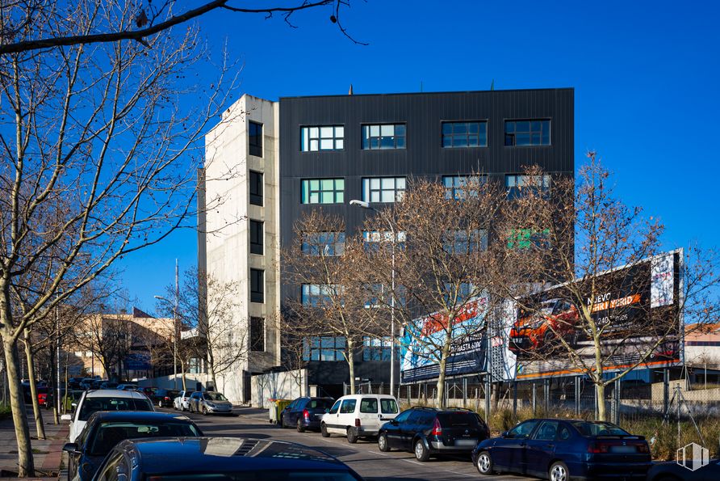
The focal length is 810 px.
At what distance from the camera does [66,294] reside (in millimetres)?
15188

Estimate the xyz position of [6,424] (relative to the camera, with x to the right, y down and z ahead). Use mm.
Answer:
(-14863, 7694, 33812)

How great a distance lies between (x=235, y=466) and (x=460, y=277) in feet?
79.6

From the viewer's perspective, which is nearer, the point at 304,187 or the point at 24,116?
the point at 24,116

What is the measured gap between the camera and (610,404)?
2739cm

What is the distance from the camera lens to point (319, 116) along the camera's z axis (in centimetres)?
5550

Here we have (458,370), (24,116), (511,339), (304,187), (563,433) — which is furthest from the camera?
(304,187)

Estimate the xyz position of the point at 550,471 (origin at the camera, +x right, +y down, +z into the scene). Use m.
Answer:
(3.81, 4.63, 16.16)

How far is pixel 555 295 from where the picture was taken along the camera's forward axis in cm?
2288

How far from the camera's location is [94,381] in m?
68.5

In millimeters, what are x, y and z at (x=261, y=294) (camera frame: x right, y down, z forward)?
(-6965, 3809, 56719)

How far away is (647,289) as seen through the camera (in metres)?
21.5

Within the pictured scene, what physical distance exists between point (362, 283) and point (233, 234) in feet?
94.5

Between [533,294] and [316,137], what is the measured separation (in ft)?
110

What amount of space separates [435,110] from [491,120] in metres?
3.83

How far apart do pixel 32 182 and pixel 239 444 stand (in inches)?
496

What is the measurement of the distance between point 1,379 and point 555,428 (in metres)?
34.8

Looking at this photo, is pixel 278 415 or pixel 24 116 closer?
pixel 24 116

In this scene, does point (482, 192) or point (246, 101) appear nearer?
point (482, 192)

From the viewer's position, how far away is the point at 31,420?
3756cm

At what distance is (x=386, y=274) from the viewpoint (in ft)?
98.4

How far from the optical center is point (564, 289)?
888 inches

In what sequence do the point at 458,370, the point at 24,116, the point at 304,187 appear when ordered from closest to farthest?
the point at 24,116, the point at 458,370, the point at 304,187
